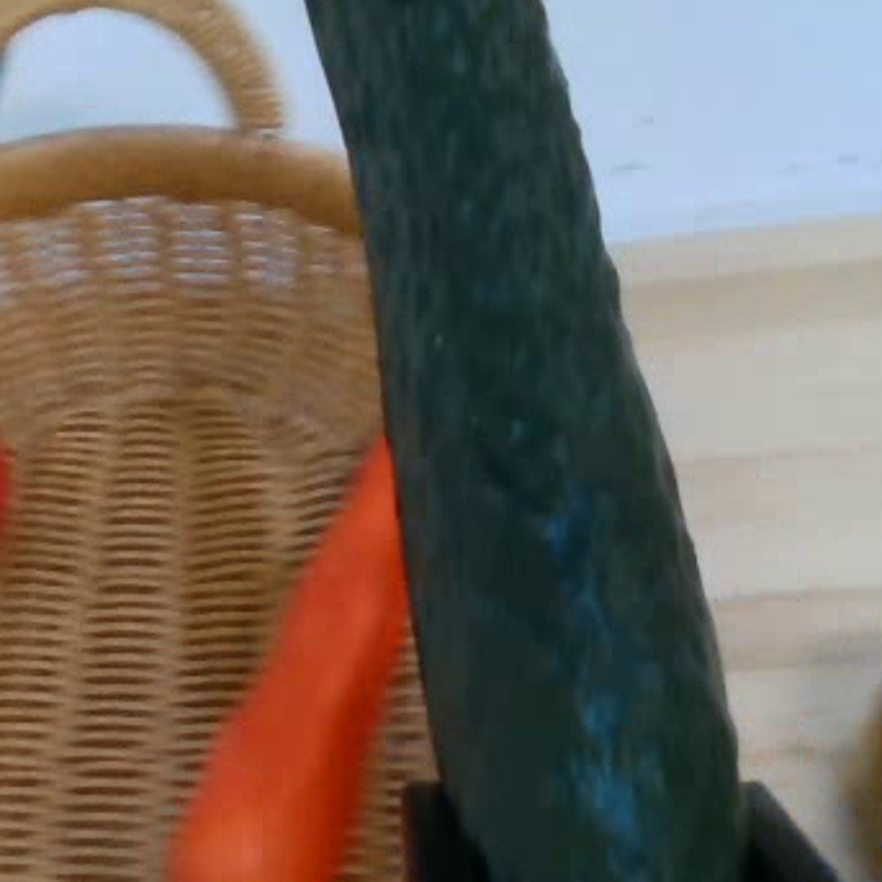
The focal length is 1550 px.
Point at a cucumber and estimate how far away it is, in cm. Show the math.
Pixel: (587, 749)
Endpoints: (409, 569), (682, 518)
Size in the image = sqrt((682 - 409)^2 + (569 - 518)^2) = 278 px
Real size ≈ 2.8 cm
Depth = focal length * real size / size in the image = 1550 * 2.8 / 278 = 15.6 cm
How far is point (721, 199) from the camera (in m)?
0.525
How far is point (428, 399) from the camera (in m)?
0.163
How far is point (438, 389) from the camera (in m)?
0.162
